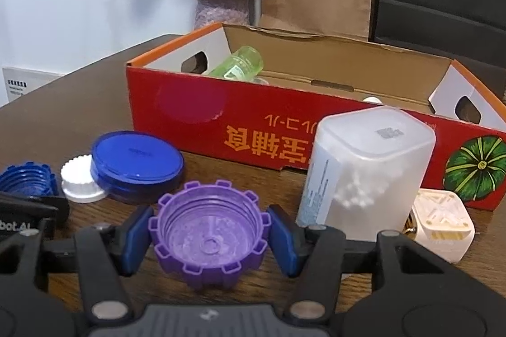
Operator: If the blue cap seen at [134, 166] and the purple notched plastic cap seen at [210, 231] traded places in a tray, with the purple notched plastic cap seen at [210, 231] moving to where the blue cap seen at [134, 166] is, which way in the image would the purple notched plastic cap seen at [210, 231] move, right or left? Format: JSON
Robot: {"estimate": "left"}
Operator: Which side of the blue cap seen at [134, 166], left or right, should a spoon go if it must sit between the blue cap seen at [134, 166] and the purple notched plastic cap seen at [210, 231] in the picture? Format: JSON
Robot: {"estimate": "right"}
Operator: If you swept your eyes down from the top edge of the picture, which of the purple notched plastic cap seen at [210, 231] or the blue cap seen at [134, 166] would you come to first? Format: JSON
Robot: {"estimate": "the blue cap"}
